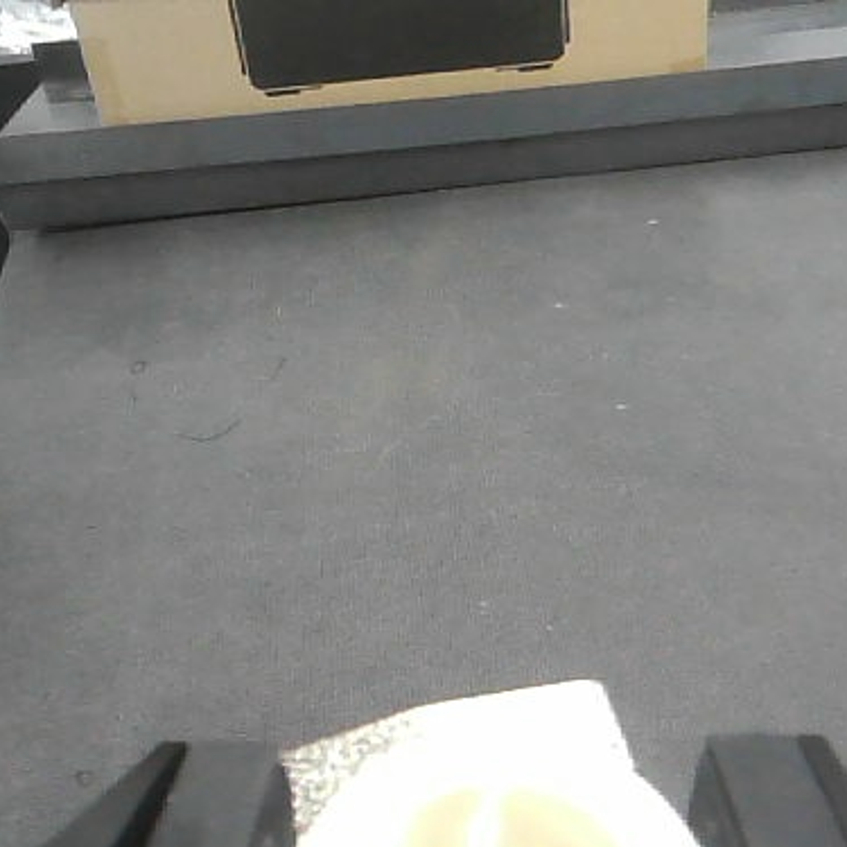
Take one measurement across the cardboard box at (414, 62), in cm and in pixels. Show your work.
True size ≈ 46.5 cm
Endpoints: (86, 62), (703, 62)
Apparent size = 703 − 86 = 617 px
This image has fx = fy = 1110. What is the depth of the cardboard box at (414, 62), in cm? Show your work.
Depth = focal length × true size / apparent size = 1110 × 46.5 / 617 = 83.7 cm
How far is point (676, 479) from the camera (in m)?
0.64
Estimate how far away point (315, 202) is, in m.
0.89
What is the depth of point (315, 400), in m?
0.71
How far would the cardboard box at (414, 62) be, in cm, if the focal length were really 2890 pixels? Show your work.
Depth = focal length × true size / apparent size = 2890 × 46.5 / 617 = 217.8 cm
